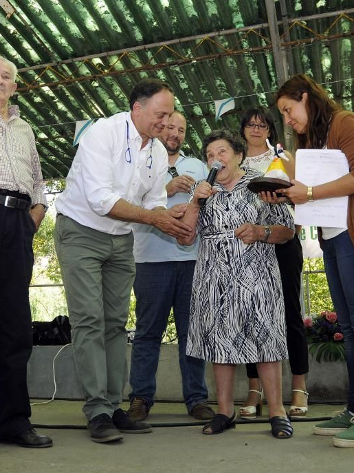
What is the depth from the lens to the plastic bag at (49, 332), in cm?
512.9
